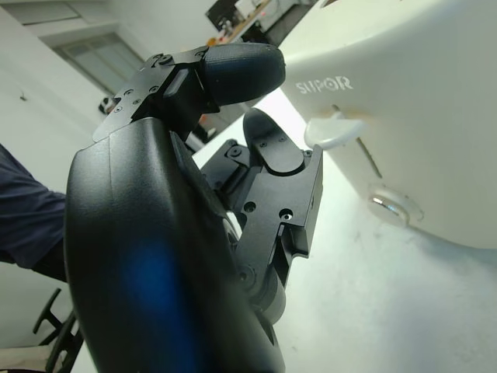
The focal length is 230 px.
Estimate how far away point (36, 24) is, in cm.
238.7
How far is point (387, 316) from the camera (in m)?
0.161
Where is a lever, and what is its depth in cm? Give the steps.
Position in the image: (336, 129)
Edges: (304, 137), (363, 123)
Size in pixels = sqrt((363 - 304)^2 + (137 - 123)^2) = 61 px
Real size ≈ 3.1 cm
Distance from the camera = focal length * real size / size in pixels = 230 * 3.1 / 61 = 11.7 cm
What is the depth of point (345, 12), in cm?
10.9
